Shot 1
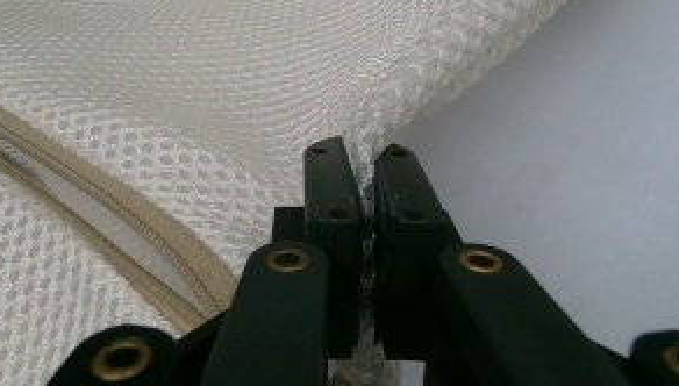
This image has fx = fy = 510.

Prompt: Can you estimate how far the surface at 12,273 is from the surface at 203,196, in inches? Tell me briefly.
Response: Around 1.6 inches.

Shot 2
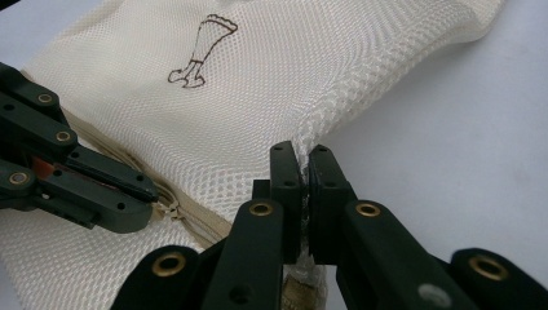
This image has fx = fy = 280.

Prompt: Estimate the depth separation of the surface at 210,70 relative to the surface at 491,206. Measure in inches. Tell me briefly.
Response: It's 3.6 inches deeper.

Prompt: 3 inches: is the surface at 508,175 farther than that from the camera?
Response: Yes

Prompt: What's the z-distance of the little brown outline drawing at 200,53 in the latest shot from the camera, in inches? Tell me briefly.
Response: 9.7 inches, roughly.

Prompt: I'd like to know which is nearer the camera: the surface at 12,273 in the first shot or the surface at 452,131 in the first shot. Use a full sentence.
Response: The closer one is the surface at 12,273 in the first shot.

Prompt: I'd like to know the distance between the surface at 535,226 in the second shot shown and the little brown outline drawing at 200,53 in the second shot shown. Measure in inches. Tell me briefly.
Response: I get 9.9 inches.

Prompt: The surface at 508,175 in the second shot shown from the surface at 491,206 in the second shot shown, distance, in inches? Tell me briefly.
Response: ~0.9 inches

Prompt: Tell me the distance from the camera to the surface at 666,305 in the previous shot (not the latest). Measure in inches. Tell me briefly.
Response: Approximately 5.1 inches.

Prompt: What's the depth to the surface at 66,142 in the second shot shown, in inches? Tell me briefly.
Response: Depth: 5.2 inches.

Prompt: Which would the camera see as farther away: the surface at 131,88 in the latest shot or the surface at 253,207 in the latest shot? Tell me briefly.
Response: Probably the surface at 131,88 in the latest shot.

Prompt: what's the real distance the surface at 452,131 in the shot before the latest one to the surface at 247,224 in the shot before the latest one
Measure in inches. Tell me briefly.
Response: Somewhere around 3.5 inches.

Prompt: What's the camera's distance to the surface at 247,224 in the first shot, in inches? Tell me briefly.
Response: 3.6 inches, roughly.

